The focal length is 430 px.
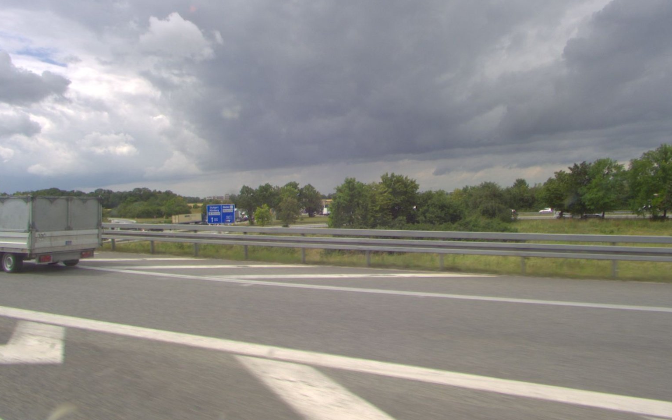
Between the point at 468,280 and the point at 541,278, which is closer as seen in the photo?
the point at 468,280

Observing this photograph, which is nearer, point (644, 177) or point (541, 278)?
point (541, 278)

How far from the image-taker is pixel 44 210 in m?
9.57

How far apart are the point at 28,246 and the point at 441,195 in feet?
199

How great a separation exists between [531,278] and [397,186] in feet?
180

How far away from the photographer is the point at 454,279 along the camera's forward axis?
947 cm

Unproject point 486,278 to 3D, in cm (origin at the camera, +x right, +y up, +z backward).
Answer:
(334, -147, -964)

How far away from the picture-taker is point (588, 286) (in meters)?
8.81

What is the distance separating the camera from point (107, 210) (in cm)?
1087

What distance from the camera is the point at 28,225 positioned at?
32.0ft

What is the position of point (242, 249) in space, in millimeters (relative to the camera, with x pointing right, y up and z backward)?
(-3121, -1260, -14310)

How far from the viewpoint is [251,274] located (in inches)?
389

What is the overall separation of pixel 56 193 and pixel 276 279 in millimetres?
5339

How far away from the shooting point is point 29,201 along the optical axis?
31.8 feet

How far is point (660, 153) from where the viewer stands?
79273mm

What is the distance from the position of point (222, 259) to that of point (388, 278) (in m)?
6.01

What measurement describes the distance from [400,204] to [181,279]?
57.0 metres

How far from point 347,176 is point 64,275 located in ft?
178

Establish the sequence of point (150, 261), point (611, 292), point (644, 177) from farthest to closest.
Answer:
point (644, 177)
point (150, 261)
point (611, 292)

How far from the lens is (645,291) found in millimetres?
8239

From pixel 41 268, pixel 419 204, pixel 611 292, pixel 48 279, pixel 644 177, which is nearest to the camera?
pixel 611 292

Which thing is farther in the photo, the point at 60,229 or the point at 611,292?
the point at 60,229

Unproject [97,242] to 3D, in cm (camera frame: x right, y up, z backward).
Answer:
(-590, -78, -1061)
